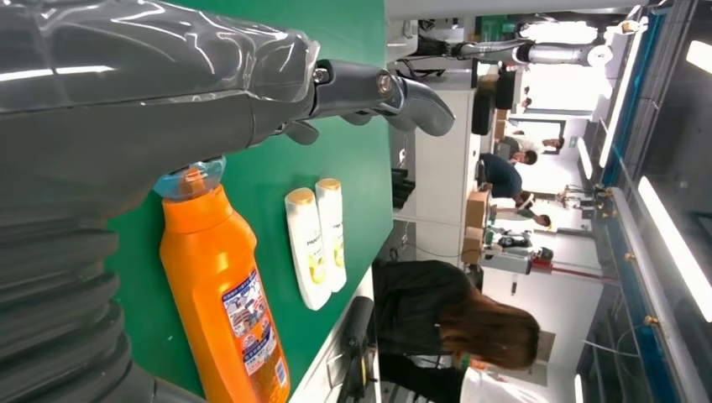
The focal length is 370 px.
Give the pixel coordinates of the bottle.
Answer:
(227, 303)

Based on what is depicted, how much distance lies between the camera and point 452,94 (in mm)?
2071
